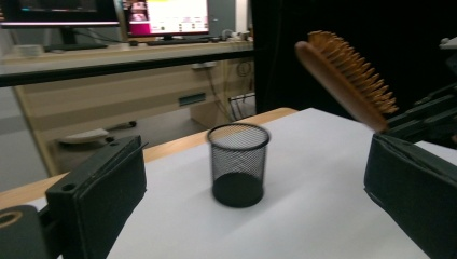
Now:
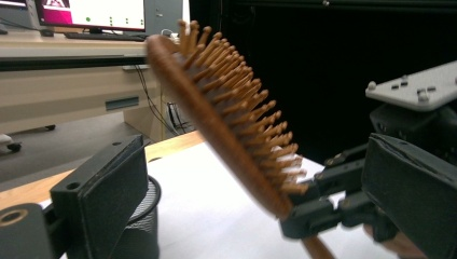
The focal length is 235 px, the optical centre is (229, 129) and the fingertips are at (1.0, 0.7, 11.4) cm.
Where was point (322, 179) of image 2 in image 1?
[412, 112]
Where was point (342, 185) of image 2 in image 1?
[428, 113]
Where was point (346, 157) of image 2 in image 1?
[432, 96]
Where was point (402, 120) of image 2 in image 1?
out of view
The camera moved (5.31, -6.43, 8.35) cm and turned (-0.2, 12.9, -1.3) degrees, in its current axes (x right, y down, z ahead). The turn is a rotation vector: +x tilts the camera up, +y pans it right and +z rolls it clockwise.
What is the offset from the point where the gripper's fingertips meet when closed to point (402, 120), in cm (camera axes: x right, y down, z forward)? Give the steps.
Match in image 1: out of view, so can't triangulate
Depth ≈ 16.4 cm
Right of the camera ≈ 12.3 cm
Down from the camera ≈ -0.7 cm
From the fingertips = (right, down, depth) - fingertips = (12.3, -0.7, 16.4) - (1.0, 0.7, 11.4) = (11.3, -1.4, 5.0) cm
If I closed now, would that point be between the fingertips? no
